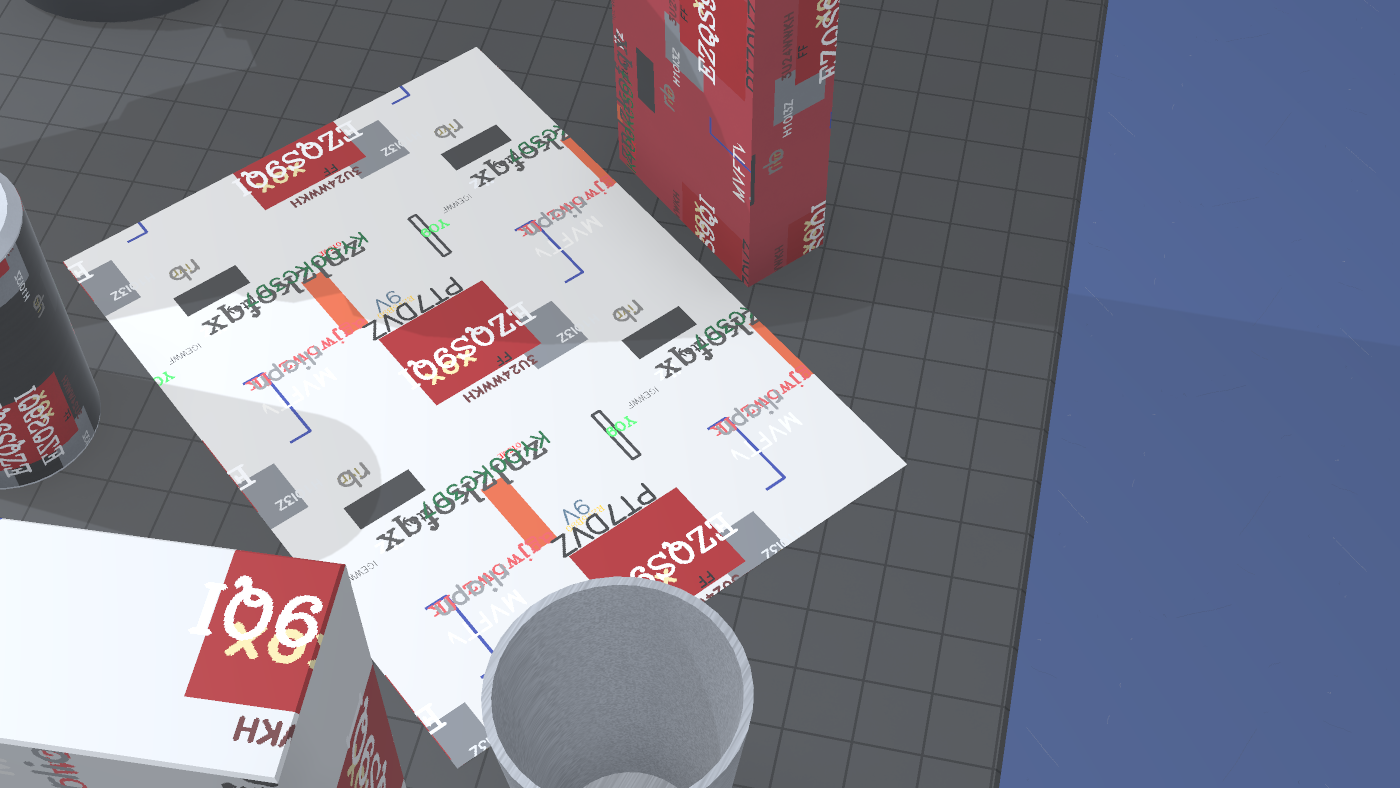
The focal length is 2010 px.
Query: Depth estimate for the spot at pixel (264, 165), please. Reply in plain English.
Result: 87.8 centimeters from the camera.
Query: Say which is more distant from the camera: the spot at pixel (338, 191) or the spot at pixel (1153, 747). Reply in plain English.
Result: The spot at pixel (1153, 747) is the more distant one.
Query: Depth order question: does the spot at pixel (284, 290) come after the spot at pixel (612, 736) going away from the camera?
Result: yes
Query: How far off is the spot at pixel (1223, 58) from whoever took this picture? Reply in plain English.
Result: Somewhere near 201.8 centimeters.
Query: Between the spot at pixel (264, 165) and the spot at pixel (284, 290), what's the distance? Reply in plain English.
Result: About 7.3 centimeters, straight-line.
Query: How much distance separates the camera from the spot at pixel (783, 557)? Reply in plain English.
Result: Depth: 75.6 centimeters.
